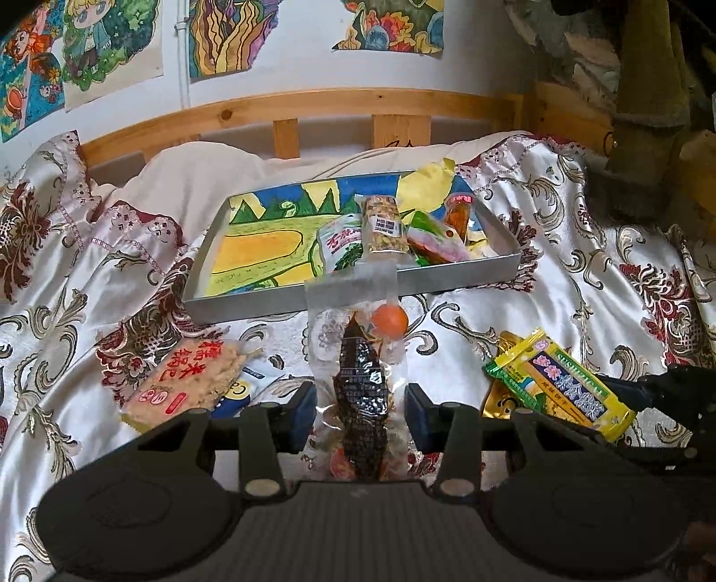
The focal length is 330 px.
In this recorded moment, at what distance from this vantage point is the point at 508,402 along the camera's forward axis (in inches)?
8.64

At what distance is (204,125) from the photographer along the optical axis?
0.488 meters

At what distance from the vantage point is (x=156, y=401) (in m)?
0.204

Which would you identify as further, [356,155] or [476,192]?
[356,155]

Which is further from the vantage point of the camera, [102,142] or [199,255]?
[102,142]

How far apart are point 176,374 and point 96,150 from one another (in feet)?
1.860

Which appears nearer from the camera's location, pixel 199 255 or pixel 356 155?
pixel 199 255

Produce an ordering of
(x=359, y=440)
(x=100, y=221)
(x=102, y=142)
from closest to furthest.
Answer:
(x=359, y=440) → (x=100, y=221) → (x=102, y=142)

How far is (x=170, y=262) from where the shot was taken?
395 millimetres

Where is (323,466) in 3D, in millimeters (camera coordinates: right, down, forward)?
(-23, 95, 188)

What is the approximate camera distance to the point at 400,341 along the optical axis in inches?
10.99

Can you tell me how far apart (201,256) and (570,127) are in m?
0.697

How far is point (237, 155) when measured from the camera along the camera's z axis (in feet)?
1.628

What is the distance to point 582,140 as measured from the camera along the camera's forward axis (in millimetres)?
466

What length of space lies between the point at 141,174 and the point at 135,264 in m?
0.214

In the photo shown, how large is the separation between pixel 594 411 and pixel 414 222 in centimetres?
23.6

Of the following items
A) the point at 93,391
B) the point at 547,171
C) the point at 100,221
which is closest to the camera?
the point at 93,391

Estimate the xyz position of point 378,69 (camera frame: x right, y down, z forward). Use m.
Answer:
(0.036, -0.495, 0.546)

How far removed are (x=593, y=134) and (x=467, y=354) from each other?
0.536 m

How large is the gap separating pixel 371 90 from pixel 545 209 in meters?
0.378

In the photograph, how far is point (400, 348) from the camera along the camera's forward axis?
27.1 cm

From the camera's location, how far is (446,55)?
54.3cm

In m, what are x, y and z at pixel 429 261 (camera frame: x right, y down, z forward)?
(0.072, -0.053, 0.341)
